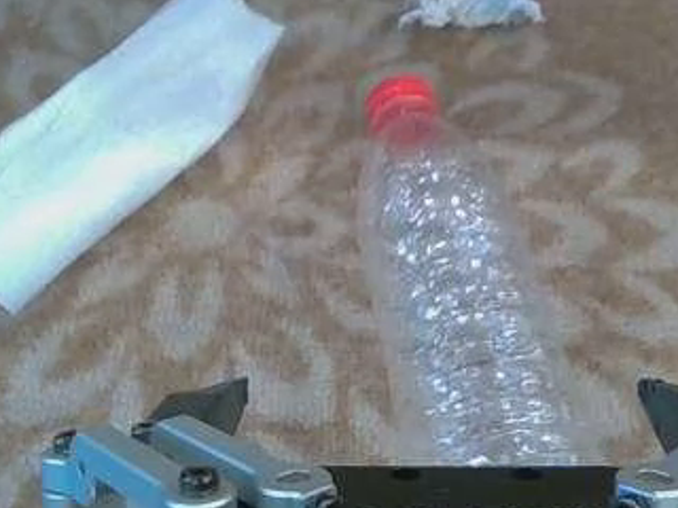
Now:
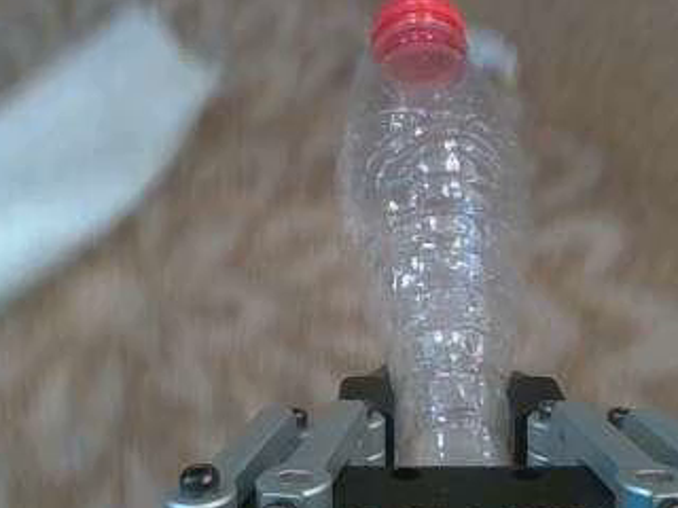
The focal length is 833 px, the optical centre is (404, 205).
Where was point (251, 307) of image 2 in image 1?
[324, 223]
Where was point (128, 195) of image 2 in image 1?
[212, 137]
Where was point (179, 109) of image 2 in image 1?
[250, 58]
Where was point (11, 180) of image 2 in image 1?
[115, 122]
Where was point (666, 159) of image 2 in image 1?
out of view
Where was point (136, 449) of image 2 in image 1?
[239, 336]
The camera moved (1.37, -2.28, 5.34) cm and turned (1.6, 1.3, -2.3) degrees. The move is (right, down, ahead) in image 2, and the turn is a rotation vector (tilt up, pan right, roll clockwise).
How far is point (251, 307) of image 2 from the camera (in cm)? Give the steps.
Same point in image 1: (324, 223)
Lens distortion: small
Without the rotation = (324, 223) rotated by (-1.6, -1.3, 2.3) degrees = (304, 243)
Shift in y = 243 - 307 = -64 px
Pixels from centre = 243 - 205 = 38 px
Depth = (focal length * move down - pixels from centre * move ahead) / shift = (833 * (-2.28) - 38 * 5.34) / (-64) = (-1899.24 - 202.92) / (-64) = -2102.16 / (-64) = 32.8 cm
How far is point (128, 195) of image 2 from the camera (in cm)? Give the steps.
Same point in image 1: (212, 137)
Lens distortion: small
Without the rotation = (212, 137) rotated by (-1.6, -1.3, 2.3) degrees = (195, 152)
Shift in x = 195 - 128 = 67 px
Pixels from centre = 195 - 404 = -209 px
Depth = (focal length * move right - pixels from centre * move ahead) / shift = (833 * 1.37 - (-209) * 5.34) / 67 = (1141.21 - (-1116.06)) / 67 = 2257.27 / 67 = 33.7 cm
